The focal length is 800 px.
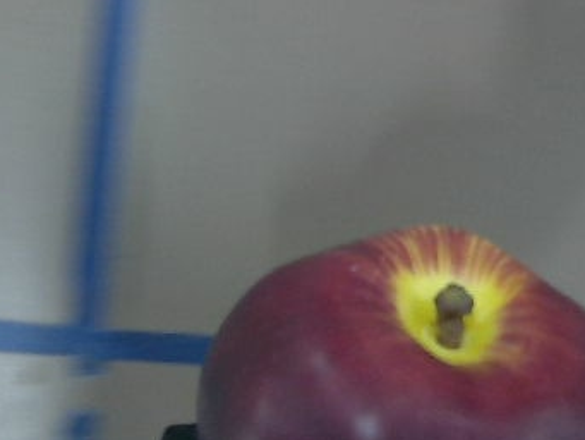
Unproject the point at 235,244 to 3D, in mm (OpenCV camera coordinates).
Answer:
(-17, 7, 246)

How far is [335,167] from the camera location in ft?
0.787

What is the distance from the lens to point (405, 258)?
15.7cm

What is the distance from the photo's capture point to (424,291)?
0.151m

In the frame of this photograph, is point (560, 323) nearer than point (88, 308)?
Yes

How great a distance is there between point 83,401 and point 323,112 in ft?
0.389

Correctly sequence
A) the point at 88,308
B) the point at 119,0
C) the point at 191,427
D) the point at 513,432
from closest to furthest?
the point at 513,432
the point at 191,427
the point at 119,0
the point at 88,308

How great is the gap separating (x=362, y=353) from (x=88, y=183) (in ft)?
0.435

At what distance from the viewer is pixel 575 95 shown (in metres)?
0.233

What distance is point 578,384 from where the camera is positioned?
0.136 meters

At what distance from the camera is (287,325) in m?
0.141

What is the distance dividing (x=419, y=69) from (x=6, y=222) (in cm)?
13.2

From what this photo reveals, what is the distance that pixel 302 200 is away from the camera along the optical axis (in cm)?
24.2

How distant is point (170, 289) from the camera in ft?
0.821

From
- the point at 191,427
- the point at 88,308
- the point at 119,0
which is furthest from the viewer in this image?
the point at 88,308

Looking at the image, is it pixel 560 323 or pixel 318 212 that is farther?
pixel 318 212

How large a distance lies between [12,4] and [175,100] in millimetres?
53

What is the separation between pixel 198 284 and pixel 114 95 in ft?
0.205

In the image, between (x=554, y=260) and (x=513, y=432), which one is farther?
(x=554, y=260)

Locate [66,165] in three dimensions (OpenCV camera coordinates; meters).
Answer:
(-0.067, -0.016, 0.241)

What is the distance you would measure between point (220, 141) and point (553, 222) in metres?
0.105

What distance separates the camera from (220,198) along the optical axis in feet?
0.797

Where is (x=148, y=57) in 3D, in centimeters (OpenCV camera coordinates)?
(-4.2, -4.7, 23.2)
